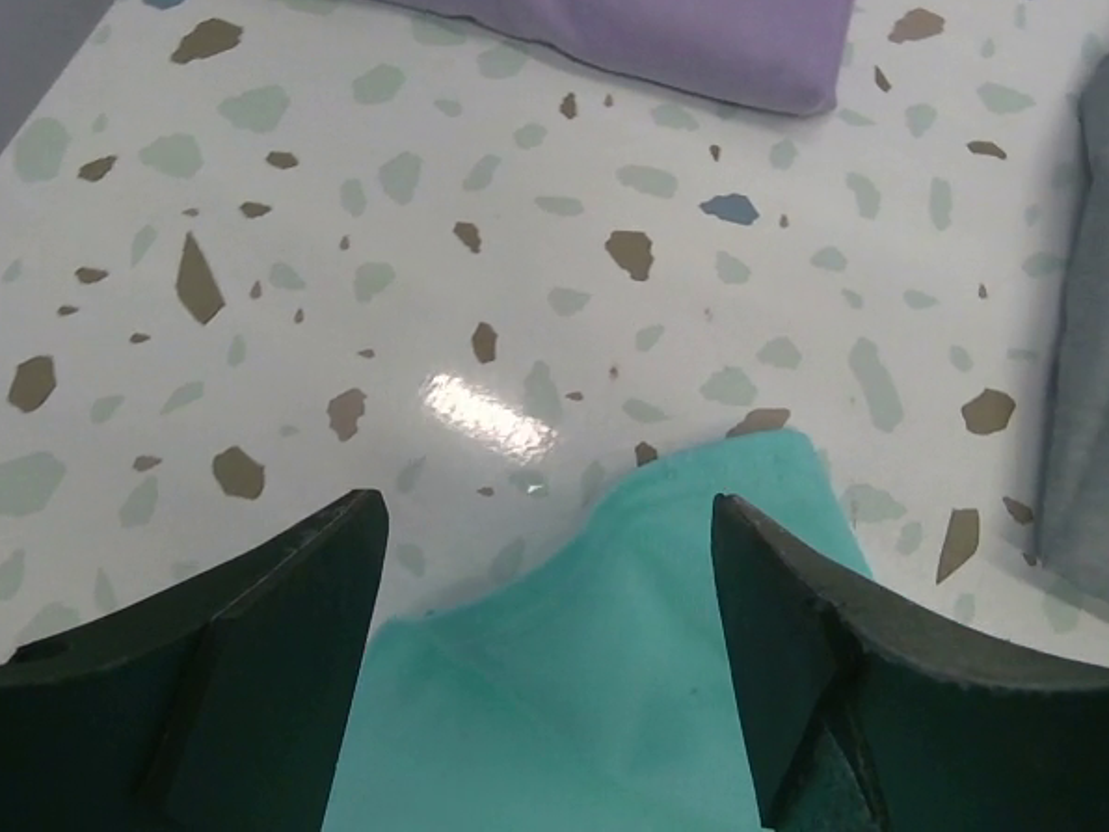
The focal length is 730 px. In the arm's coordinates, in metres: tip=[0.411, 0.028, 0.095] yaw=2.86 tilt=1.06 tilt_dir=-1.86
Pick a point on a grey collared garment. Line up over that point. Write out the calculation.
Grey collared garment: pixel (1106, 497)
Going straight down, the gripper lands at: (557, 525)
Error right in the picture: about 0.162 m
Error up in the picture: about 0.006 m
Picture right, in the arm's axes = (cos(yaw), sin(yaw)) = (cos(2.86), sin(2.86)) = (-0.961, 0.278)
Picture up, in the arm's axes = (-sin(yaw), cos(yaw)) = (-0.278, -0.961)
Move = error right * picture right + error up * picture up = 0.162 * (-0.961, 0.278) + 0.006 * (-0.278, -0.961) = (-0.157, 0.039) m
New position = tip + move = (0.411, 0.028) + (-0.157, 0.039) = (0.254, 0.067) m
Length of the move = sqrt((-0.157)^2 + 0.039^2) = 0.162 m
Lined up already (within 0.02 m)? 0.162 >= 0.02, so no
